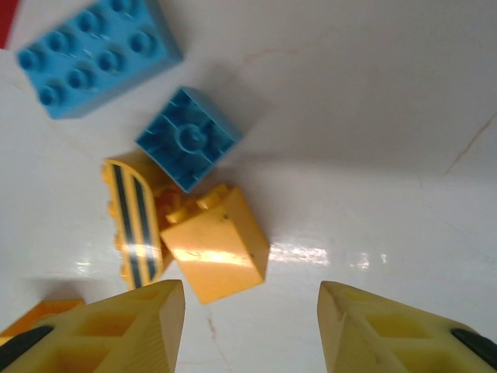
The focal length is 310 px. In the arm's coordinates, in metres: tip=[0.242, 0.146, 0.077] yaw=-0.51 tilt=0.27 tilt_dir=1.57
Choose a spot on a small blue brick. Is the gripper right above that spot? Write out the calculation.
Small blue brick: pixel (118, 42)
Where the gripper would land: (267, 224)
Error right in the picture ≈ -0.060 m
Error up in the picture ≈ 0.082 m
Picture right, in the arm's axes = (cos(yaw), sin(yaw)) = (cos(-0.51), sin(-0.51)) = (0.873, -0.488)
Picture up, in the arm's axes = (-sin(yaw), cos(yaw)) = (0.488, 0.873)
Move = error right × picture right + error up × picture up = -0.060 × (0.873, -0.488) + 0.082 × (0.488, 0.873) = (-0.012, 0.101) m
New position = tip + move = (0.242, 0.146) + (-0.012, 0.101) = (0.230, 0.247) m
Length of the move = √((-0.012)² + 0.101²) = 0.102 m
Lined up (within 0.02 m)? 0.102 ≥ 0.02, so no
